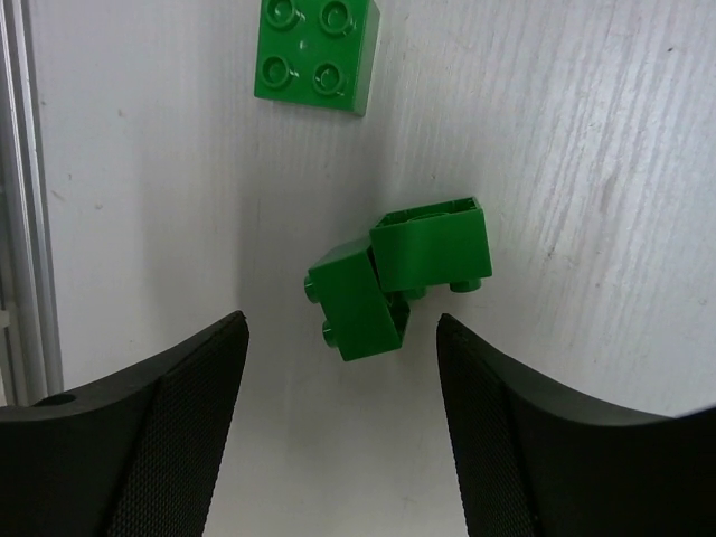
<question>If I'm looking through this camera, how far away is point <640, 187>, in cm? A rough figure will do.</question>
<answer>about 13 centimeters</answer>
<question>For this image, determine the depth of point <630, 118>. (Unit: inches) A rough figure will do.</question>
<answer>about 5 inches</answer>
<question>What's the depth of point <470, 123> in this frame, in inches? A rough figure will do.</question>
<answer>about 5 inches</answer>
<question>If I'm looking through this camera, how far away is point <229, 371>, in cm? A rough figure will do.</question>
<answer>about 13 centimeters</answer>
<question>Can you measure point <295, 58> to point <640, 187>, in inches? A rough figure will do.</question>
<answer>about 4 inches</answer>
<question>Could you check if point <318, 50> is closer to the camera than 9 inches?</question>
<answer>yes</answer>
